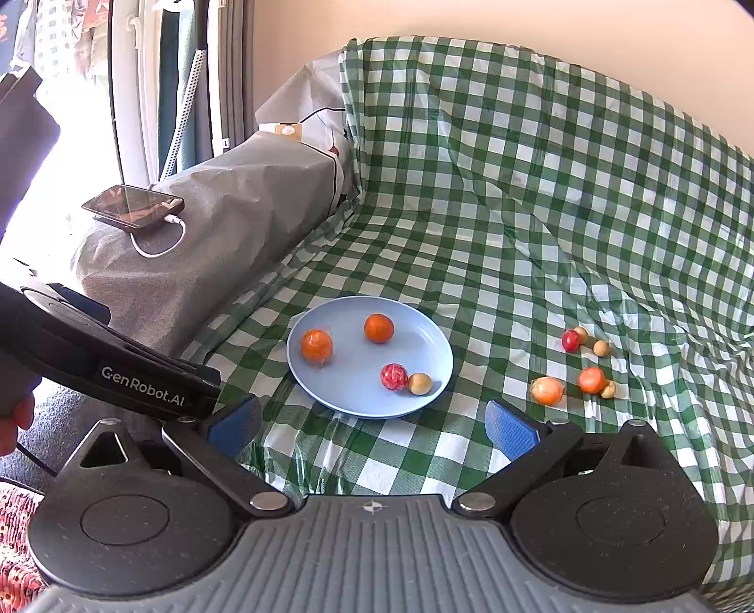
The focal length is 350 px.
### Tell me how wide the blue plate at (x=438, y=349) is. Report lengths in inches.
7.7 in

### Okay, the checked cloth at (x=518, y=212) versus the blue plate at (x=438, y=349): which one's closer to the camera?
the blue plate

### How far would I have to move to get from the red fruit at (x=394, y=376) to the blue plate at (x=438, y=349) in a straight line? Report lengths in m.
0.084 m

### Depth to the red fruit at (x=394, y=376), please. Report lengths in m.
0.380 m

